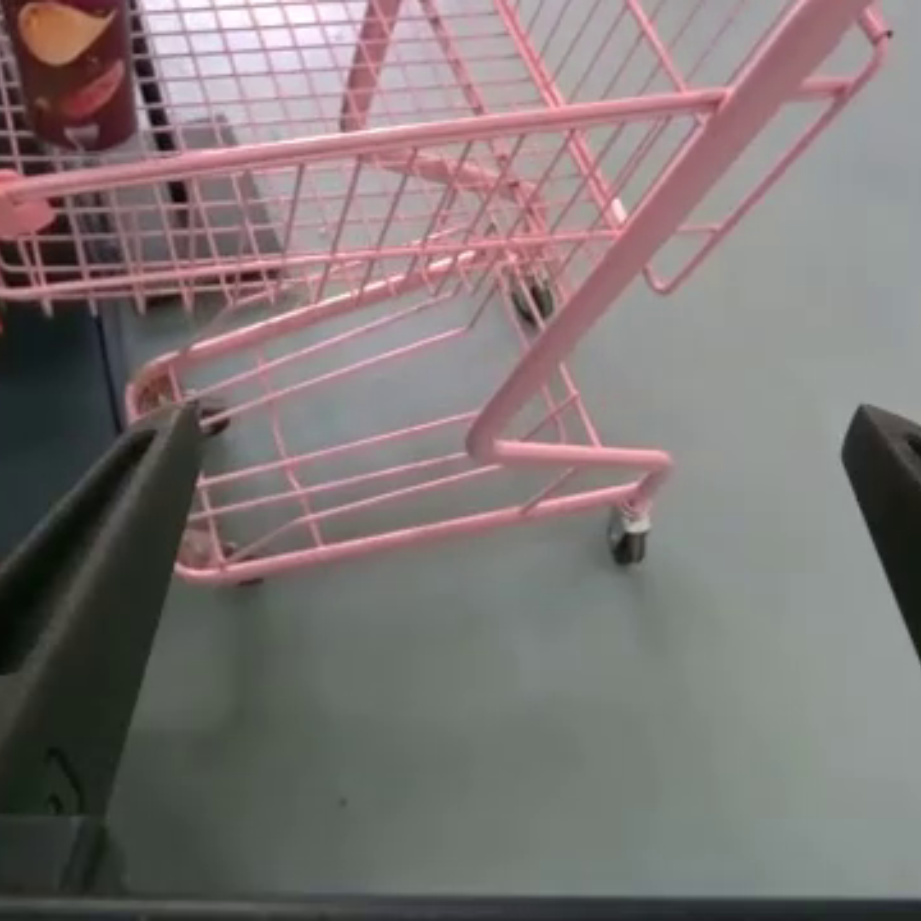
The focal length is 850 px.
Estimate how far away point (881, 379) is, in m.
1.281
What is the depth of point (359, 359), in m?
1.127
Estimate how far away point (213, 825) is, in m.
0.931
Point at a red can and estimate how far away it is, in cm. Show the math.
Position in the image: (85, 39)
Endpoints: (21, 77), (131, 69)
Span in the image = √((131 - 21)² + (77 - 69)²) = 110 px
True span ≈ 6.0 cm
Depth = focal length × true span / span in the image = 850 × 6.0 / 110 = 46.4 cm
